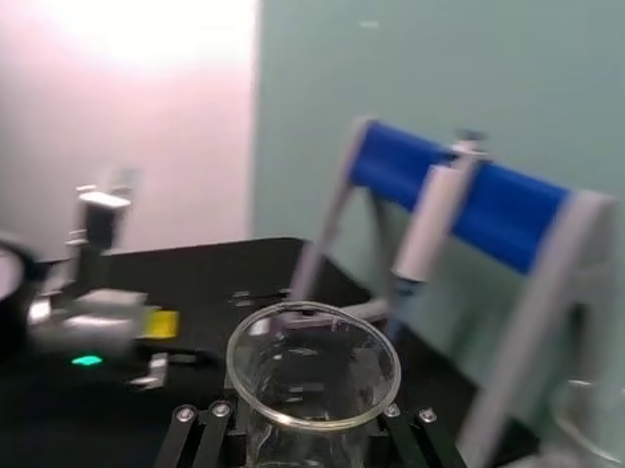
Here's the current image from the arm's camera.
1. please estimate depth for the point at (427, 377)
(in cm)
roughly 60.9 cm
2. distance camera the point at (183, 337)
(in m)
roughly 0.407 m
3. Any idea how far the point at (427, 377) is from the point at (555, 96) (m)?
roughly 0.328 m
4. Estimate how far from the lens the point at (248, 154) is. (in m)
roughly 1.149 m
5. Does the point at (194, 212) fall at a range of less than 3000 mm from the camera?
yes
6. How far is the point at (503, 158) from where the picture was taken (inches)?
roughly 21.3 in
